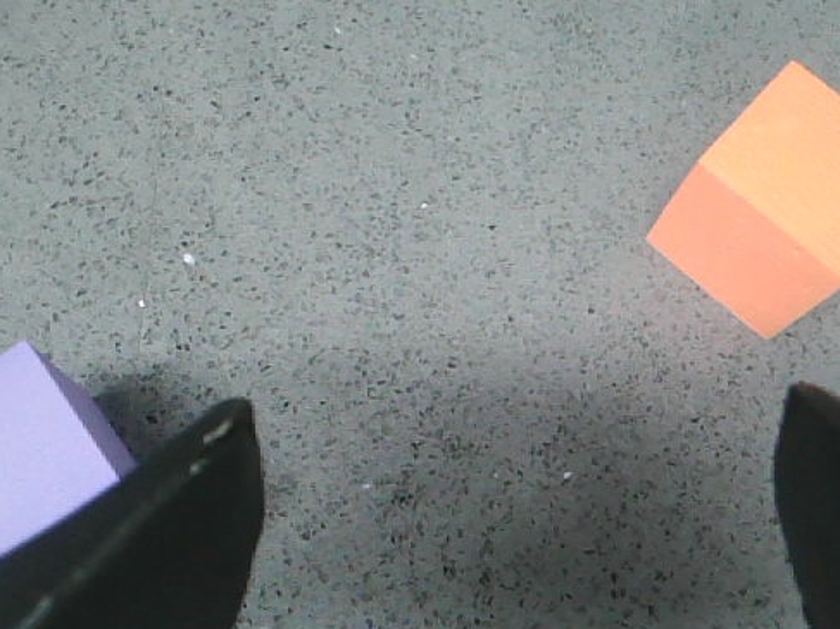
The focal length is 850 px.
Prompt: If the gripper moves 7 inches forward, will its fingertips undershoot the purple cube @ (31, 454)? Write 1 for yes and 0 for no.
Response: 0

Prompt: Would the purple cube @ (31, 454) have to move left to line up with the gripper? Write 1 for yes and 0 for no.
Response: 0

Prompt: Is the orange cube @ (790, 197) over to the right of my hand? Write 1 for yes and 0 for no.
Response: 1

Prompt: Picture-wise, does getting the orange cube @ (790, 197) to the purple cube @ (31, 454) require moving it down or up?
Response: Down

Prompt: do the fingertips undershoot the orange cube @ (790, 197) when the gripper goes 10 inches forward? Write 1 for yes and 0 for no.
Response: 0

